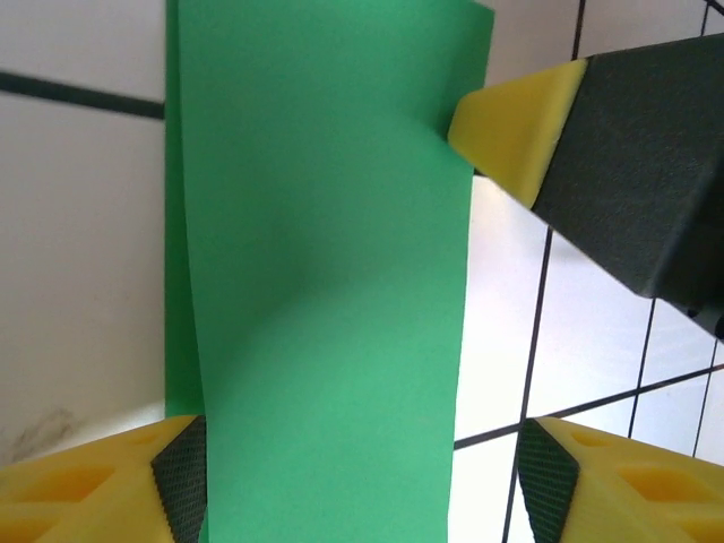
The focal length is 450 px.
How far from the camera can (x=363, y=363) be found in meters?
0.136

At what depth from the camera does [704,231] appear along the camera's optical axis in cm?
10.1

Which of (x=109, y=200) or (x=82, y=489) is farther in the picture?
(x=109, y=200)

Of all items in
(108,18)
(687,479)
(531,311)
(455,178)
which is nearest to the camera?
(687,479)

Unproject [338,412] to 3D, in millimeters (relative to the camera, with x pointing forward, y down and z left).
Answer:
(134, 41, 6)

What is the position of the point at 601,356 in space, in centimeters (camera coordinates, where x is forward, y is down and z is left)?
(21.5, 4.0, -11.7)

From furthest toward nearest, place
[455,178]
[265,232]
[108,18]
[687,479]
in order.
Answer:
[455,178] > [265,232] > [108,18] > [687,479]

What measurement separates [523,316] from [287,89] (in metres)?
0.122

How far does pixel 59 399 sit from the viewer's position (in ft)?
0.309

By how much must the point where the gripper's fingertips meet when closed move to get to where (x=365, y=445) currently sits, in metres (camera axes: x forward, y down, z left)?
(0.048, 0.020, 0.000)

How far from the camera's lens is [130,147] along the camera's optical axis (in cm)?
9.4

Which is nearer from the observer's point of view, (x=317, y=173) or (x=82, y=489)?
(x=82, y=489)

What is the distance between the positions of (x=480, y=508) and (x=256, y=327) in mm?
129

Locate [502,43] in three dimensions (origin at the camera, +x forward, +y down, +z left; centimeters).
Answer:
(14.7, -7.6, -4.7)

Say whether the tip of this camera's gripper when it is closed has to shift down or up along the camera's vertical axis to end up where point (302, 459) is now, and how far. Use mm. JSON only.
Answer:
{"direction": "down", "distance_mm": 20}

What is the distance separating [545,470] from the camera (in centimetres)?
8.2

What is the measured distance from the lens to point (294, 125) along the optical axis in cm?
11.3

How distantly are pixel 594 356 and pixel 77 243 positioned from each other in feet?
0.696

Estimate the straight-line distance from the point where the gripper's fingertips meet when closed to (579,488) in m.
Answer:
0.041

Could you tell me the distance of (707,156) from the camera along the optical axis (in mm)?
93

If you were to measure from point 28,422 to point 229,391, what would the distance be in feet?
0.137

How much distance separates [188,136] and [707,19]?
258 mm

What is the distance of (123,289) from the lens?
9.8 centimetres

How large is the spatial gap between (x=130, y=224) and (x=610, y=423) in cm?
24.1

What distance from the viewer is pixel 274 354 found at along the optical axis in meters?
0.120

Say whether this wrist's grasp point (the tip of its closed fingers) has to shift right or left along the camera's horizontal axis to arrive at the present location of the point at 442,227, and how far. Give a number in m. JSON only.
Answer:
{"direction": "right", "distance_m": 0.026}

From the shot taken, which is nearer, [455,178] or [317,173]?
[317,173]
